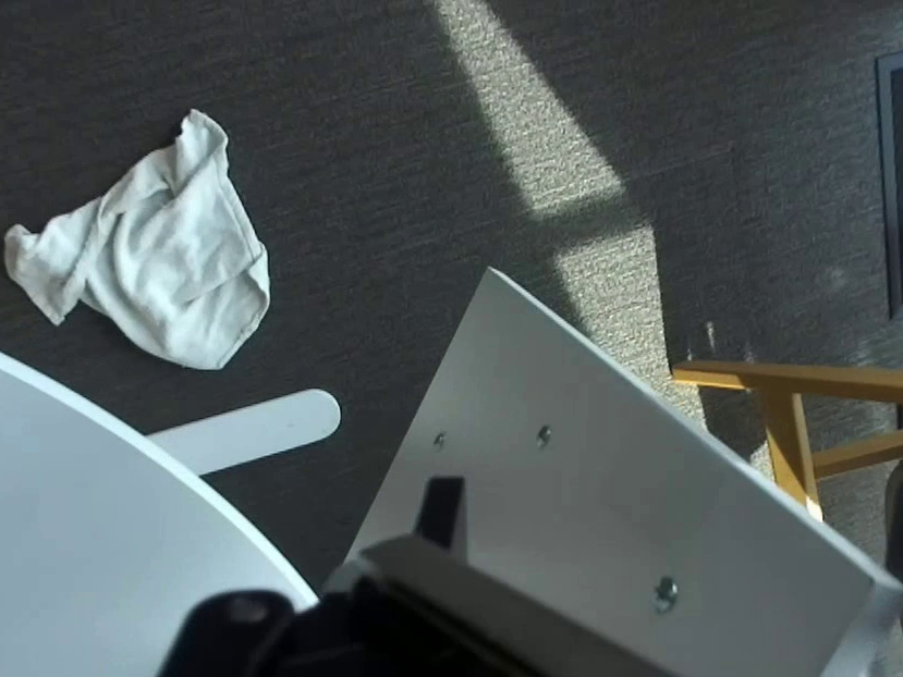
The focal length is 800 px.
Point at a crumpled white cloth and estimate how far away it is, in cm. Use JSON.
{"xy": [168, 262], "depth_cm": 115.4}
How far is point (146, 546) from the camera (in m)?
0.492
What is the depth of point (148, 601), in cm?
50.2
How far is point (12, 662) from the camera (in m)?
0.487
